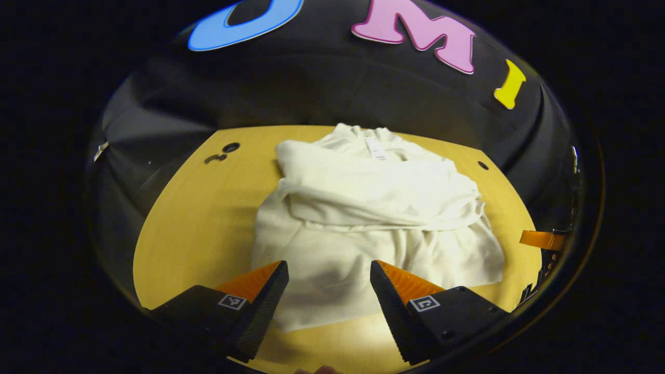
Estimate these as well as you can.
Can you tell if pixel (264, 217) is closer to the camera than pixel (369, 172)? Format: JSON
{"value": true}
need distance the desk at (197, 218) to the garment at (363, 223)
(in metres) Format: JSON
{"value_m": 0.293}
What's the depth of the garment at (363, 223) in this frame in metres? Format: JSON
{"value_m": 0.214}
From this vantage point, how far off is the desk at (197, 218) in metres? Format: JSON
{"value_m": 0.231}
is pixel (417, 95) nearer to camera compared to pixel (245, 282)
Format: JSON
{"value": false}
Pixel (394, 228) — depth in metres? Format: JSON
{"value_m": 0.212}
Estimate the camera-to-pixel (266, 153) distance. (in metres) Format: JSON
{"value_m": 0.370}
